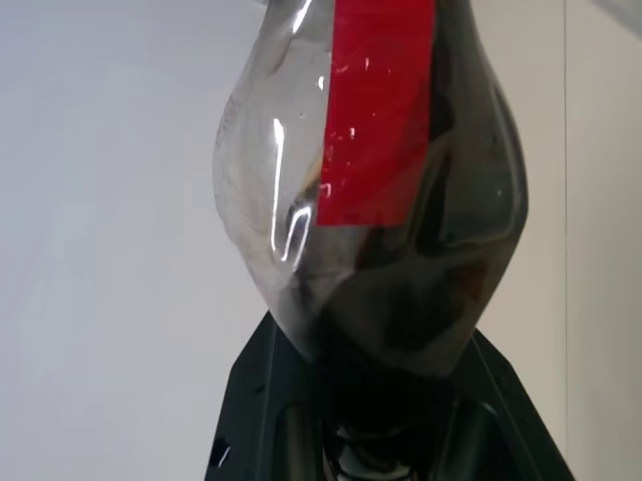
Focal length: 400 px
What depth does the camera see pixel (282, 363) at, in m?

Roughly 0.066 metres from the viewpoint.

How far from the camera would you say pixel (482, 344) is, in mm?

Somewhere near 73 millimetres.

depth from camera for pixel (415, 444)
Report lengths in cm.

It's about 6.7 centimetres away.

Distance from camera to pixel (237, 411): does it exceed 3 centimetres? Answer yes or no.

yes

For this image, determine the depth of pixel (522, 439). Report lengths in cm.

5.8 centimetres.

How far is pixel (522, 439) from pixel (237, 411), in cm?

Roughly 4.2 centimetres in a straight line.

